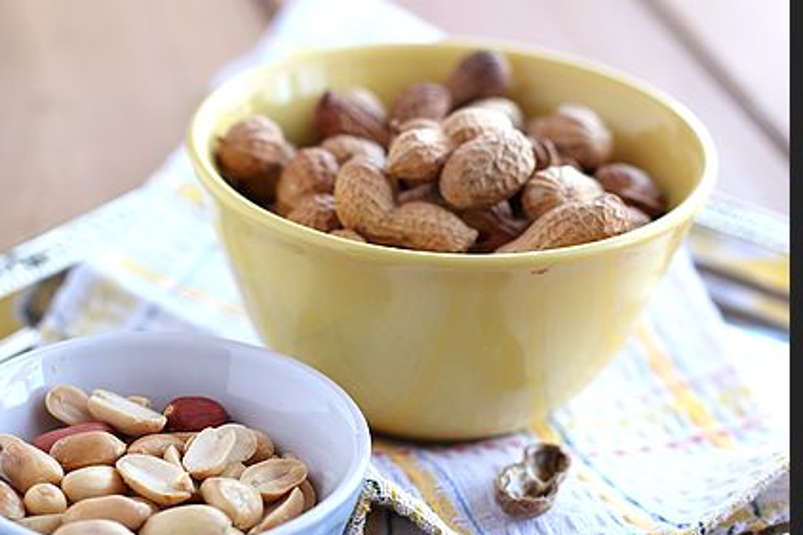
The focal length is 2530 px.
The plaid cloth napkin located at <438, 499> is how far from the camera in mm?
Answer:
638 mm
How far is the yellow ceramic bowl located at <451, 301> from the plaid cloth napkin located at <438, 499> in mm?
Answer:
51 mm
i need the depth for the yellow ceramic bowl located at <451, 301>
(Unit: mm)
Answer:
624 mm
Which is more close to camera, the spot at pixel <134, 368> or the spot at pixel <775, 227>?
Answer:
The spot at pixel <134, 368>
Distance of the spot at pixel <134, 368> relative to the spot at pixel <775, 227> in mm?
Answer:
248 mm
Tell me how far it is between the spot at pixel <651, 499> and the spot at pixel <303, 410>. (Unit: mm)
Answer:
98 mm
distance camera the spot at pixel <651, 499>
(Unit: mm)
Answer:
644 mm
